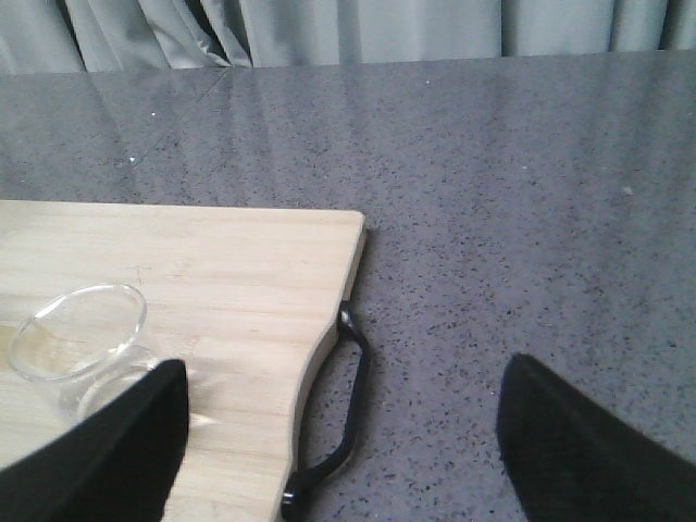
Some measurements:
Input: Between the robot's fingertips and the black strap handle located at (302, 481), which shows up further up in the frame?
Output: the robot's fingertips
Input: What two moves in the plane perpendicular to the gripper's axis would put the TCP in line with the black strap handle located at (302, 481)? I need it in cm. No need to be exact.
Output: left by 2 cm, down by 9 cm
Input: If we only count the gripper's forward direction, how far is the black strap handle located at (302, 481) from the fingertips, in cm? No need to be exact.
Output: about 6 cm
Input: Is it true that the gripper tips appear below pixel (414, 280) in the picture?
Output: yes
